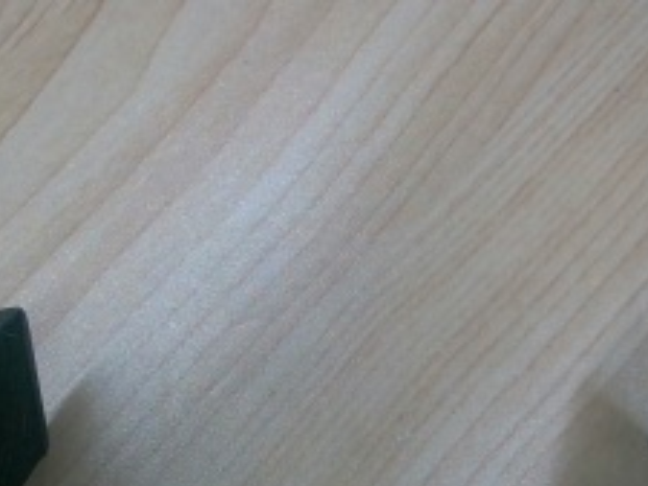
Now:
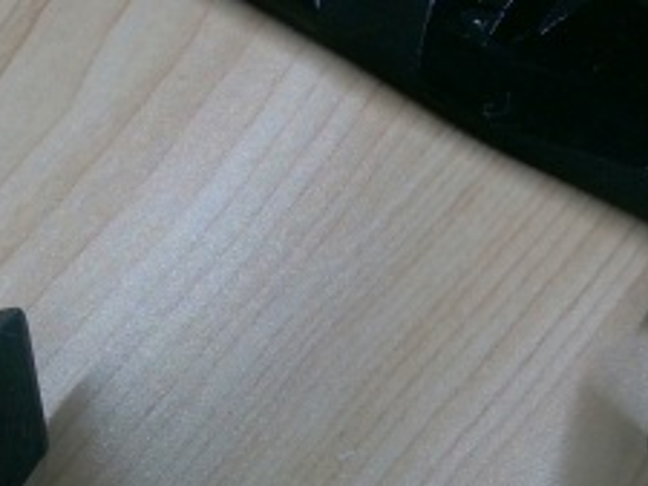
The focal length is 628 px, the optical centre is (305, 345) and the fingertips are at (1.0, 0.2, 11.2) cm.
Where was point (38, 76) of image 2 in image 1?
[106, 56]
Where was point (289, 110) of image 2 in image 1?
[351, 99]
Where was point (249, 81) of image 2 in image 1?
[312, 69]
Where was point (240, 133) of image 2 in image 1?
[303, 119]
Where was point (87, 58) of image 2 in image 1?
[154, 40]
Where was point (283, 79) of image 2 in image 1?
[346, 66]
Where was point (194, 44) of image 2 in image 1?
[258, 30]
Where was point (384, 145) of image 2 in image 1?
[446, 135]
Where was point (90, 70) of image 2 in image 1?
[156, 52]
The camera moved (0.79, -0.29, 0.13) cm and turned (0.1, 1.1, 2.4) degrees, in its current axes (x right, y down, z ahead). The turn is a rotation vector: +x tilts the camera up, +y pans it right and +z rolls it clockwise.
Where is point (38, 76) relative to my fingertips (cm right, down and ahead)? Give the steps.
Same point in image 1: (106, 56)
Lens distortion: small
Corrected for the turn = (106, 56) rotated by (-0.1, -1.1, -2.4) degrees = (81, 64)
Parallax in x = 81 - 38 = 43 px
Pixels from centre = 81 - 305 = -224 px
Depth = (focal length * move right - pixels from centre * move ahead) / parallax = (628 * 0.79 - (-224) * 0.13) / 43 = (496.12 - (-29.12)) / 43 = 525.24 / 43 = 12.2 cm
Right of the camera = (x - centre x) * depth / focal length = (38 - 305) * 12.2 / 628 = -5.2 cm
Down from the camera = (y - centre y) * depth / focal length = (76 - 345) * 12.2 / 628 = -5.2 cm
From the fingertips = (right, down, depth) - fingertips = (-5.2, -5.2, 12.2) - (1.0, 0.2, 11.2) = (-6.2, -5.4, 1.0) cm
Between the fingers? no
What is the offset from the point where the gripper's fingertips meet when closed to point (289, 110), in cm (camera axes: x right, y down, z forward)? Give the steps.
Same point in image 1: (351, 99)
Lens distortion: small
Corrected for the turn = (351, 99) rotated by (-0.1, -1.1, -2.4) degrees = (329, 99)
Parallax in x = 329 - 289 = 40 px
Pixels from centre = 329 - 305 = 24 px
Depth = (focal length * move right - pixels from centre * move ahead) / parallax = (628 * 0.79 - 24 * 0.13) / 40 = (496.12 - 3.12) / 40 = 493 / 40 = 12.3 cm
Right of the camera = (x - centre x) * depth / focal length = (289 - 305) * 12.3 / 628 = -0.3 cm
Down from the camera = (y - centre y) * depth / focal length = (110 - 345) * 12.3 / 628 = -4.6 cm
From the fingertips = (right, down, depth) - fingertips = (-0.3, -4.6, 12.3) - (1.0, 0.2, 11.2) = (-1.3, -4.8, 1.1) cm
Between the fingers? no
